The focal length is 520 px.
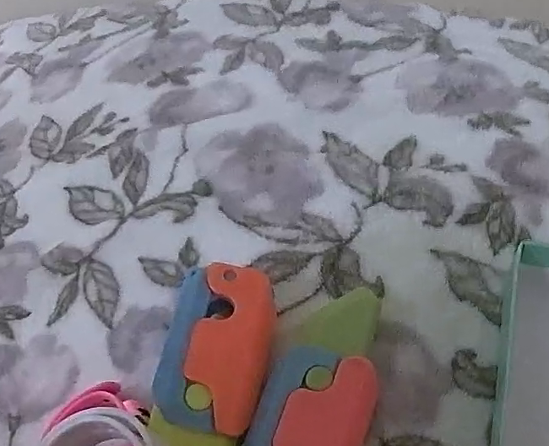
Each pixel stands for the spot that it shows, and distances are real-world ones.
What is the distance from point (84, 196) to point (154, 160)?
4.6cm

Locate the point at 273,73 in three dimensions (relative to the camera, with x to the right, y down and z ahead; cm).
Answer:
(-0.2, -9.7, 32.6)

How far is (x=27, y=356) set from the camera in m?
0.229

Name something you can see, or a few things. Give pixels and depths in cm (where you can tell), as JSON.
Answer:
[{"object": "bands", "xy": [98, 432]}, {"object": "bedspread", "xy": [301, 141], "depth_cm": 28.3}]

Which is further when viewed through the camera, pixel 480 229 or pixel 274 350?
pixel 480 229

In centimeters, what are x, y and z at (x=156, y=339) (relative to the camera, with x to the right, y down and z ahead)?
(-5.3, 5.1, 22.3)

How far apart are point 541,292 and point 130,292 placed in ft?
0.619

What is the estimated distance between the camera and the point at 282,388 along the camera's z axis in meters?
0.184

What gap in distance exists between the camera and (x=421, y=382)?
0.193 m

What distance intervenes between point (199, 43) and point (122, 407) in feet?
0.878

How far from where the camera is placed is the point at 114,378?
0.215 metres

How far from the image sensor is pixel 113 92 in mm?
345

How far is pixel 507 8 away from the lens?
36.3 cm

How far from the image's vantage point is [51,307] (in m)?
0.243

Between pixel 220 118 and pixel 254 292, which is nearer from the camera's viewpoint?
pixel 254 292

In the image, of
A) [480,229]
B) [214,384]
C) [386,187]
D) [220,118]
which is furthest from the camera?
[220,118]

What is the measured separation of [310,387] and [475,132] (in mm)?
174

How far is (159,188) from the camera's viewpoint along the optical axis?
0.916 feet
